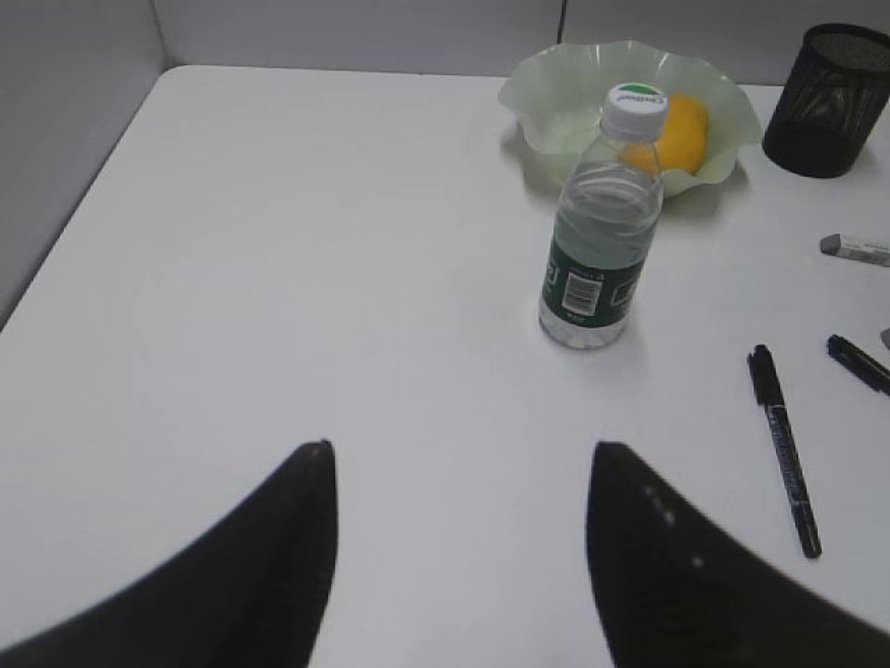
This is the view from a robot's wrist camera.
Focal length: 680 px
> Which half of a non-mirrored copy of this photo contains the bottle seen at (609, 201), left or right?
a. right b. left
a
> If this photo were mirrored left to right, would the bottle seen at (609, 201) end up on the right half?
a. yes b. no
b
